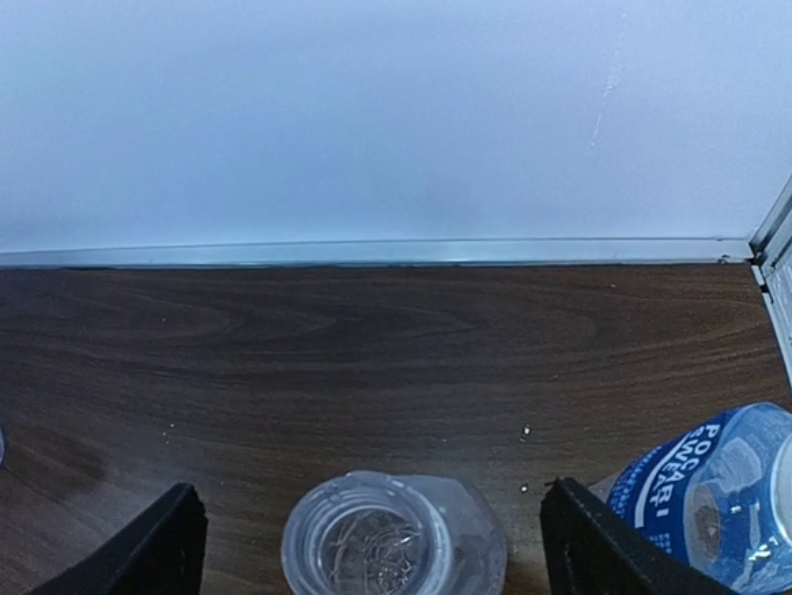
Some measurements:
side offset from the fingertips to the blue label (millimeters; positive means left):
-84
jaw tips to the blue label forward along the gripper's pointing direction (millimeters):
11
